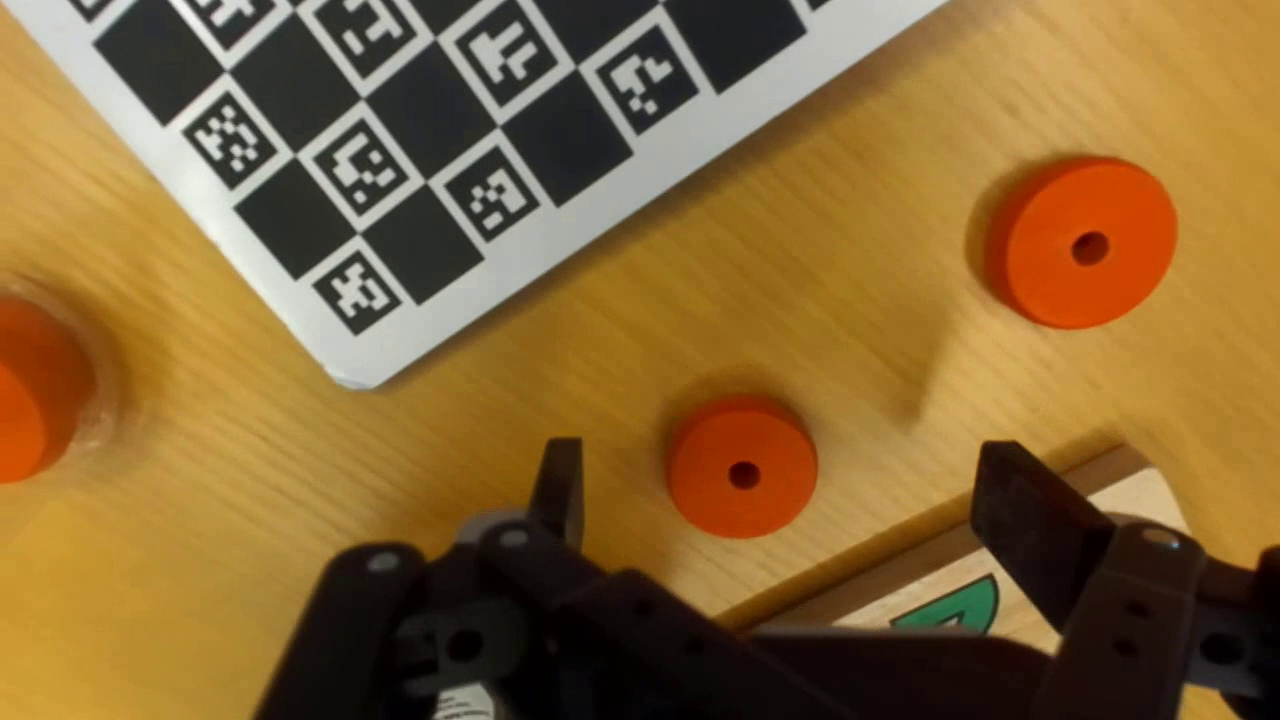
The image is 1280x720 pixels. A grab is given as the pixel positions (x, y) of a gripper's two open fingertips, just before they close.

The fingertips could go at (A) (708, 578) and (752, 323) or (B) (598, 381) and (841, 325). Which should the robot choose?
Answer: A

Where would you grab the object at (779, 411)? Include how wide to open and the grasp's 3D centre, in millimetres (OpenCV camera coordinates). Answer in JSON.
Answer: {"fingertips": [[624, 481], [857, 438]], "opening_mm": 59, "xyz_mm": [24, 24, 185]}

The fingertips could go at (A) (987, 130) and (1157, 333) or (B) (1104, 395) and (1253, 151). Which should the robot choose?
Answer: A

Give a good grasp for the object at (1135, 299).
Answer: [[1002, 359], [1144, 107]]

